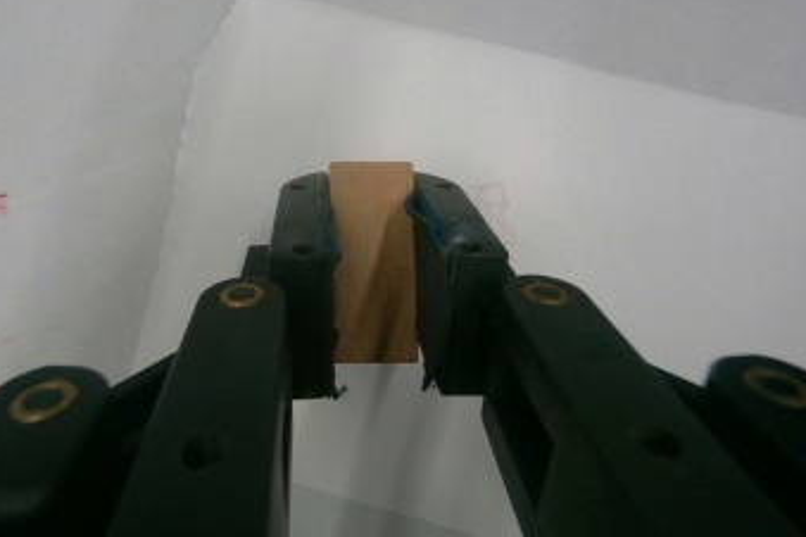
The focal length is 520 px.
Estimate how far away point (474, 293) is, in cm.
8.1
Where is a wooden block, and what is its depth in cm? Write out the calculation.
Position in the image: (369, 186)
Edge pixels: (371, 161), (376, 361)
Size in the image = √((376 − 371)² + (361 − 161)²) = 200 px
Physical size ≈ 3.9 cm
Distance from the camera = focal length × physical size ÷ size in the image = 520 × 3.9 ÷ 200 = 10.1 cm
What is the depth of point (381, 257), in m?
0.100
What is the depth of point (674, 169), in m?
0.119
